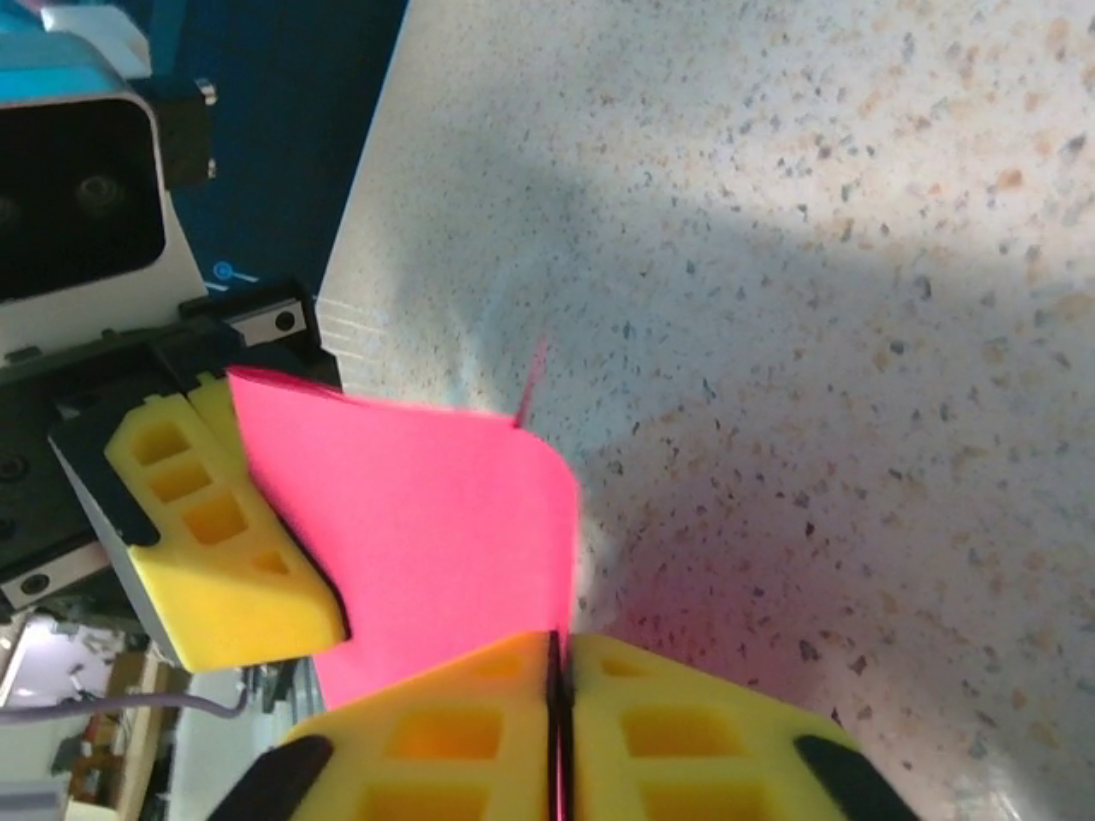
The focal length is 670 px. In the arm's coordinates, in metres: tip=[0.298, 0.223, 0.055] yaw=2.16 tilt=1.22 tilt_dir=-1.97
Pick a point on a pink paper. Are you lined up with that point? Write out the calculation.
Pink paper: pixel (435, 513)
Going straight down, the gripper lands at: (795, 677)
Gap right in the picture ≈ -0.012 m
Gap up in the picture ≈ 0.023 m
Picture right, in the arm's axes = (cos(yaw), sin(yaw)) = (cos(2.16), sin(2.16)) = (-0.556, 0.831)
Picture up, in the arm's axes = (-sin(yaw), cos(yaw)) = (-0.831, -0.556)
Move = gap right × picture right + gap up × picture up = -0.012 × (-0.556, 0.831) + 0.023 × (-0.831, -0.556) = (-0.012, -0.023) m
Goal = tip + move = (0.298, 0.223) + (-0.012, -0.023) = (0.286, 0.200) m
Distance to move = √((-0.012)² + (-0.023)²) = 0.026 m
Lined up (within 0.02 m)? 0.026 ≥ 0.02, so no
